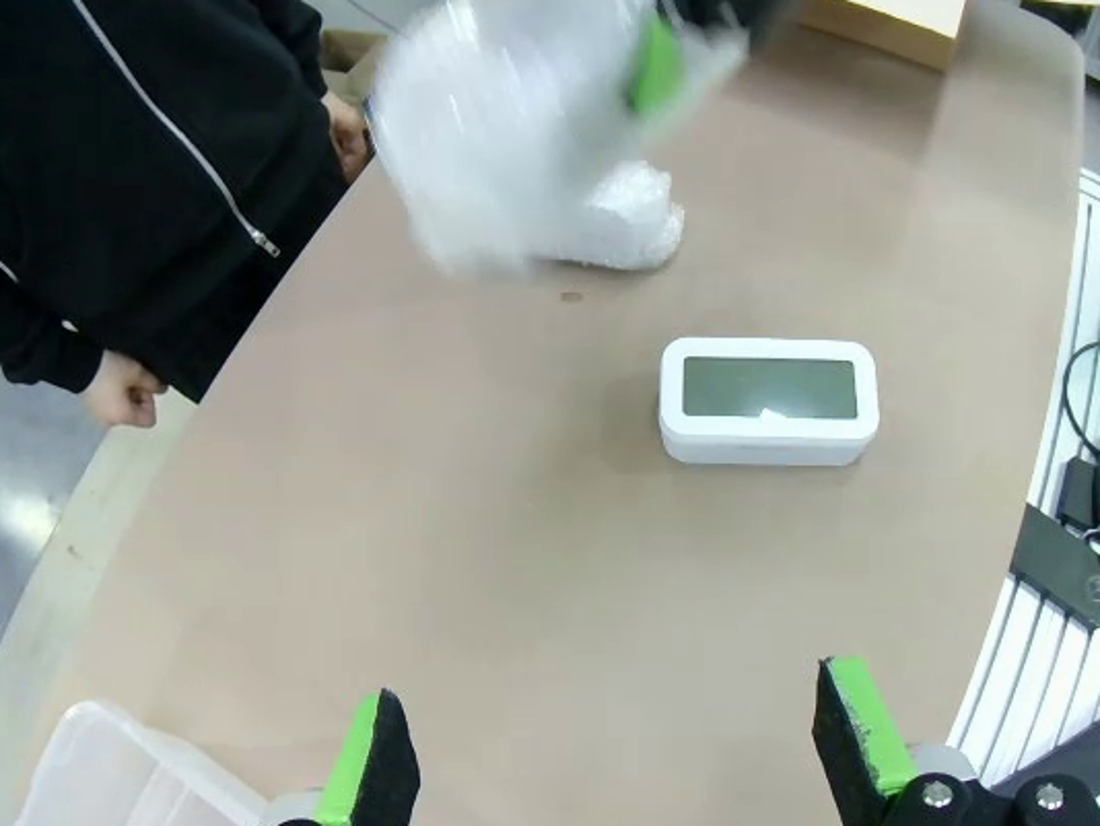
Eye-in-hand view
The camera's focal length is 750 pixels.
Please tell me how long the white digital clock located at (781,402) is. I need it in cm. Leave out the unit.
13.6

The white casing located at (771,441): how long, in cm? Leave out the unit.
13.6

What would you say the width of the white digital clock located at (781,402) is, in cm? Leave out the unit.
8.0

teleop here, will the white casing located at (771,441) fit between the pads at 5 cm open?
No.

